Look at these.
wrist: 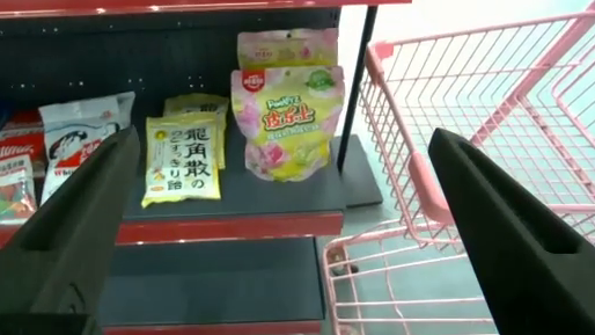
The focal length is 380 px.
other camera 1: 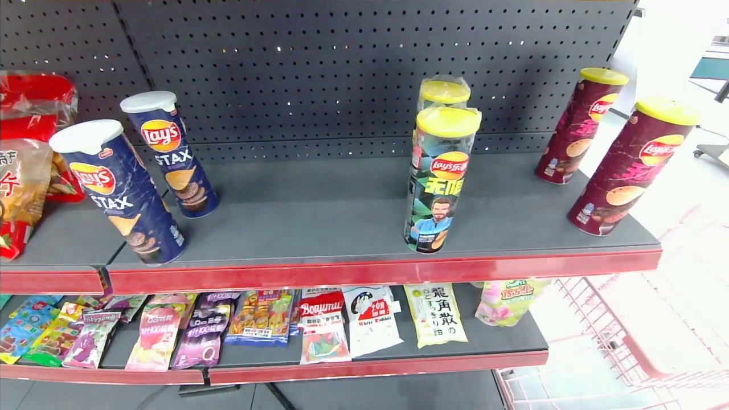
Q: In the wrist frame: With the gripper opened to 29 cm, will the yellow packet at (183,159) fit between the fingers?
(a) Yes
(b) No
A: (a)
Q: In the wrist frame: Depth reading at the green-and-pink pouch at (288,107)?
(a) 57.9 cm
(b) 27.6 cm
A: (a)
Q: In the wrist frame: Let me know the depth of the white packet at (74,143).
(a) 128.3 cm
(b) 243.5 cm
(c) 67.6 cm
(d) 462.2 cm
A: (c)
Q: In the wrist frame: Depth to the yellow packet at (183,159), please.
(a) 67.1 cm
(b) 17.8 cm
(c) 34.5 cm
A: (a)
